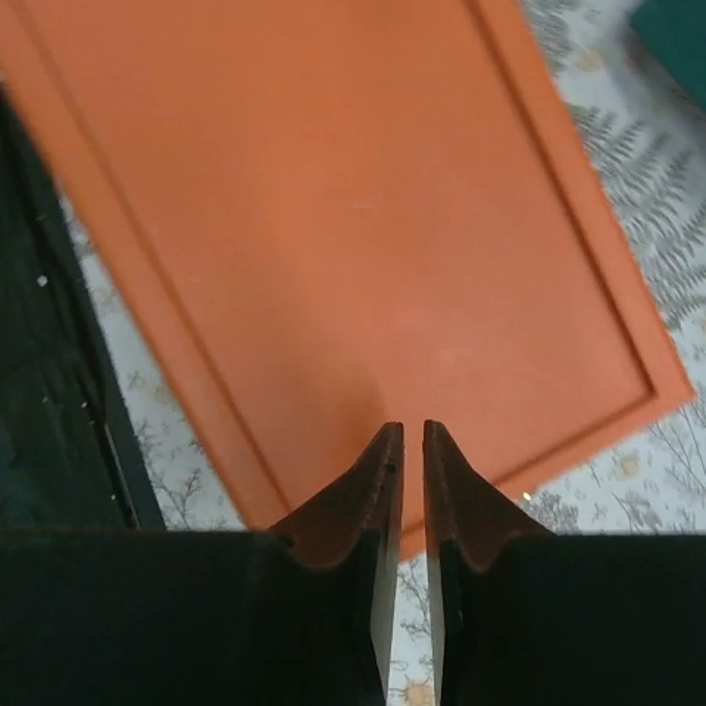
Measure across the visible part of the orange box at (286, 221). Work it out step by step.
True span: about 16.0 cm
Opposite edges: (131, 308), (549, 76)
Apparent span = sqrt((549 - 131)^2 + (308 - 76)^2) = 478 px
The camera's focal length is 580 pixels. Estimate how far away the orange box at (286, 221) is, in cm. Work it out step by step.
Distance = focal length * true span / apparent span = 580 * 16.0 / 478 = 19.4 cm
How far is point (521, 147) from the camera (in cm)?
20.0
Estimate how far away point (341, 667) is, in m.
0.073
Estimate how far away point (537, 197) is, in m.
0.201
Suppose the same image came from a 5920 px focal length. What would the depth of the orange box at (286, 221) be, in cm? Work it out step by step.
Distance = focal length * true span / apparent span = 5920 * 16.0 / 478 = 198.2 cm
